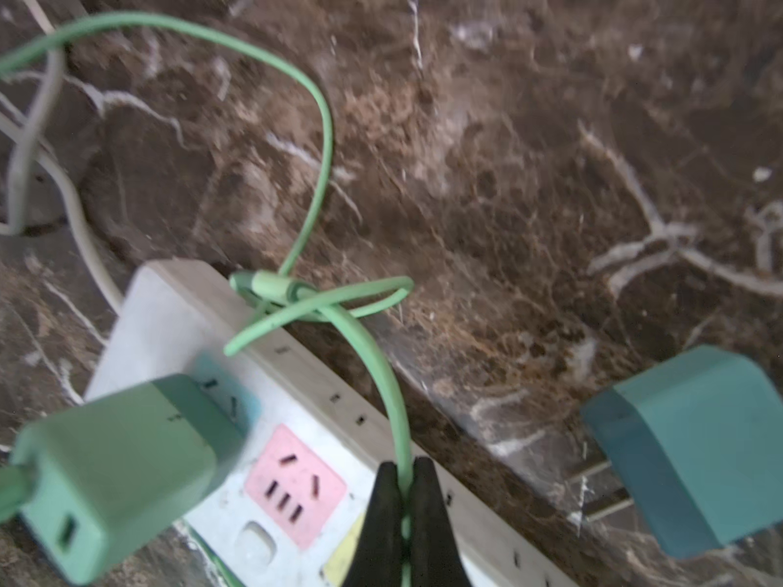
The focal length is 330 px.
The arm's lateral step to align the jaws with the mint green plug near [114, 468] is 8 cm to the left.
